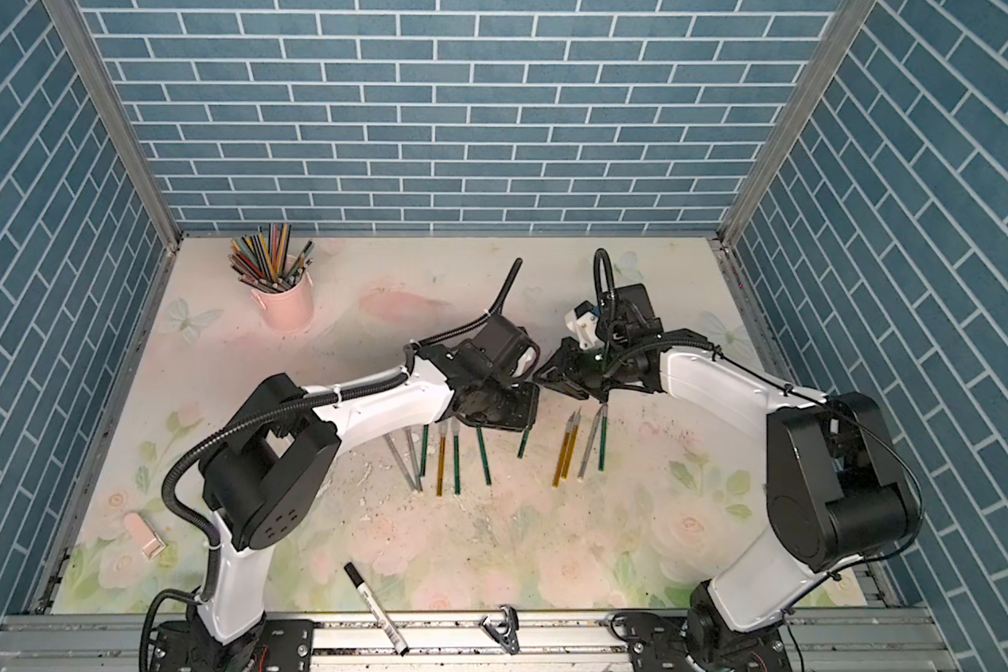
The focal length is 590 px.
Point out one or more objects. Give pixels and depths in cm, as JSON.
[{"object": "silver carving knife capped", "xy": [590, 448], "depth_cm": 93.3}, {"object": "black binder clip", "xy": [505, 634], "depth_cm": 76.0}, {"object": "pink metal pencil cup", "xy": [293, 310], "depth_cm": 103.4}, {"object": "silver carving knife", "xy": [407, 457], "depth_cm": 92.4}, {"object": "coloured pencils bundle", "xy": [260, 259], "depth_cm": 100.3}]
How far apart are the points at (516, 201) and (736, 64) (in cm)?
45.1
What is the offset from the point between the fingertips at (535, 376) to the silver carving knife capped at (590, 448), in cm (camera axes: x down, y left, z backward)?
11.6, -8.9, -0.1
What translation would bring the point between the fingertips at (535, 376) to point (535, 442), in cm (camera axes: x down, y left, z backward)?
10.9, -0.4, -1.4
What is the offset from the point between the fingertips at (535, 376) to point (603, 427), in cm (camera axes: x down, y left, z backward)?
8.9, -11.7, -2.7
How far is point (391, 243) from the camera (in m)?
1.224
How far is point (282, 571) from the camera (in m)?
0.823
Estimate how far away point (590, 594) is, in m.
0.803
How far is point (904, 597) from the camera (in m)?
0.832
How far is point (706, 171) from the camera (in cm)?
115.2
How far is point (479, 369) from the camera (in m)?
0.715
